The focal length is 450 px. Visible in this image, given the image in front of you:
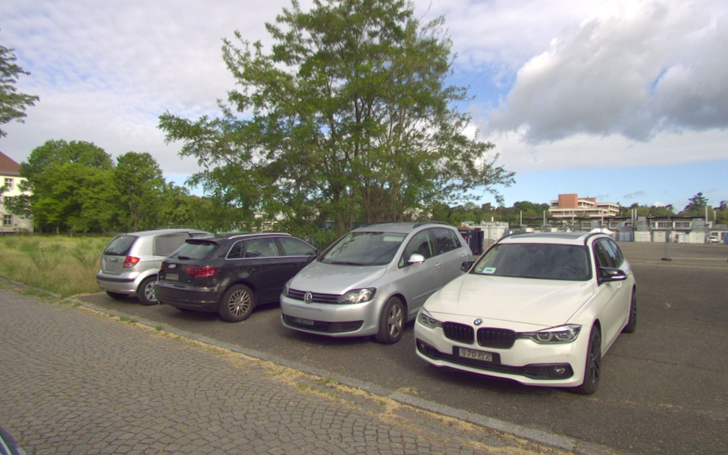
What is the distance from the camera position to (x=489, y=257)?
19.8ft

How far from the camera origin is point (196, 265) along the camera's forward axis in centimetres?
709

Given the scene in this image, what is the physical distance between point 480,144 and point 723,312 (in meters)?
11.9

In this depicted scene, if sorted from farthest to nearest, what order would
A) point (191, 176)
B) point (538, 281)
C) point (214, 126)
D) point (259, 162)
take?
point (259, 162), point (214, 126), point (191, 176), point (538, 281)

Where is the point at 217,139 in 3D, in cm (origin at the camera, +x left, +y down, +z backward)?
(440, -256, -1351)

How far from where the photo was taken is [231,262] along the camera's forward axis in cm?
742

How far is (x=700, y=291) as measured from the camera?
33.6ft

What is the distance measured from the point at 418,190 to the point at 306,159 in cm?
353

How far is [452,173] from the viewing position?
55.2ft

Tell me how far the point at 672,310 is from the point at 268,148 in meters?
10.5

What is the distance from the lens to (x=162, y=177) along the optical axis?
61705 millimetres

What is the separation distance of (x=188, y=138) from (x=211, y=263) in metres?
7.52

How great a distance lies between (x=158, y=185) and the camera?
195 feet

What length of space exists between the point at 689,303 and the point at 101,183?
74.1 meters

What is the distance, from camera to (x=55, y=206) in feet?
218

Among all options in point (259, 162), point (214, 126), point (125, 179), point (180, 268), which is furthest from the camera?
point (125, 179)

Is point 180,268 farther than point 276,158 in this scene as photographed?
No

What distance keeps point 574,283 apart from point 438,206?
12.6 meters

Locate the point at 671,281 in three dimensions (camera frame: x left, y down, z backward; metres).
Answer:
(-8.11, 1.38, -12.02)

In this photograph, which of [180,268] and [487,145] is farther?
[487,145]

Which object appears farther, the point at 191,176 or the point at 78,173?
the point at 78,173

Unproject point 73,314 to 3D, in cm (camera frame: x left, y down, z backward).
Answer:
(563, 163, -875)

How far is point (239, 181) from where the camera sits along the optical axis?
38.6 ft
